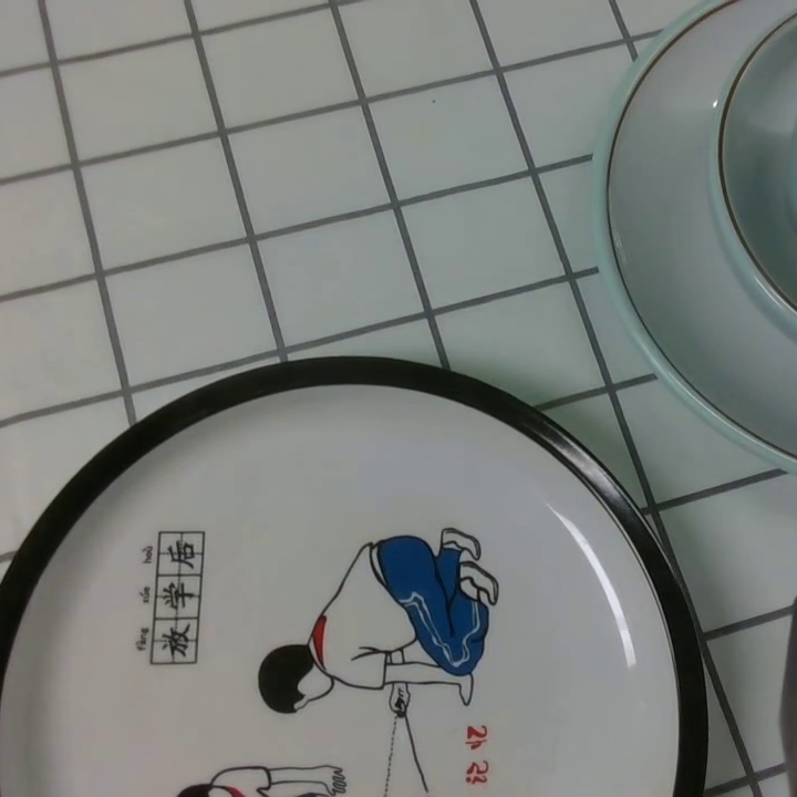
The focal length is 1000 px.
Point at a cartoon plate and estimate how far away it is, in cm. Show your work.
Position in the image: (271, 477)
Opposite edges: (6, 576), (673, 576)
Apparent size = 673 − 6 = 667 px
Actual size ≈ 17.6 cm
Distance from the camera = focal length × actual size ÷ apparent size = 1000 × 17.6 ÷ 667 = 26.4 cm
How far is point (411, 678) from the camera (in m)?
0.276
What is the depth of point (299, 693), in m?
0.273
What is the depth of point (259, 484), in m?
0.286
